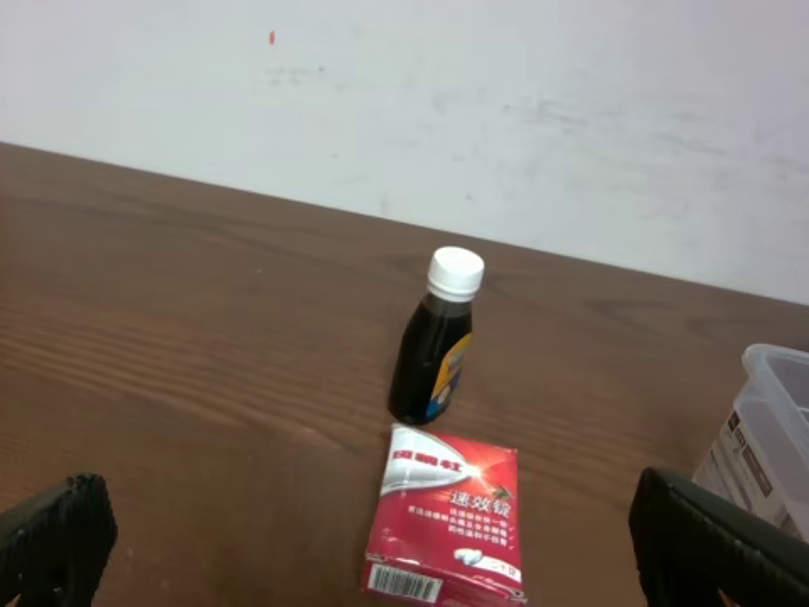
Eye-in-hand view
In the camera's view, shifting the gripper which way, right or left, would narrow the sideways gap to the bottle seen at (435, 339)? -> right
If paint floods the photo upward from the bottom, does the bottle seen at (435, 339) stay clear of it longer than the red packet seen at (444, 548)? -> yes
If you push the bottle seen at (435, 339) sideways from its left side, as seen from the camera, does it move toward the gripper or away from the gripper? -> away from the gripper
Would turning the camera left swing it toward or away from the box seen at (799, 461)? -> away from
